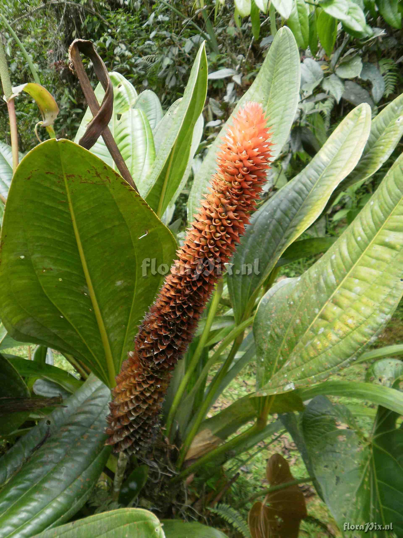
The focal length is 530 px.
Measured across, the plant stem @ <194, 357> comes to 9 millimetres.
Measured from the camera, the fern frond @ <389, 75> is 1488 millimetres away.
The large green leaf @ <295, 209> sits 646 millimetres from the camera.
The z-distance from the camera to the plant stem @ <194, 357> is 673 millimetres.
